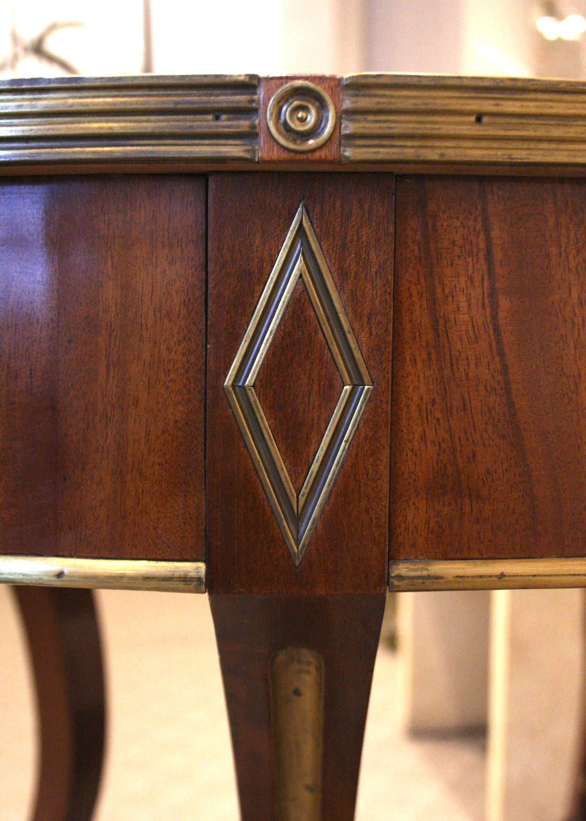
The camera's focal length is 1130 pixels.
### Find the depth of the circular brass boss. Use a full sentence.
The distance between the lens and the circular brass boss is 35.3 cm.

### What is the Euclidean distance between the surface at (240, 650) and the circular brass boss at (301, 116)? Use a full sentence.
The vector from the surface at (240, 650) to the circular brass boss at (301, 116) has a length of 17.9 cm.

### Is it more than 20 cm from the camera to the surface at (240, 650)? True or false?
true

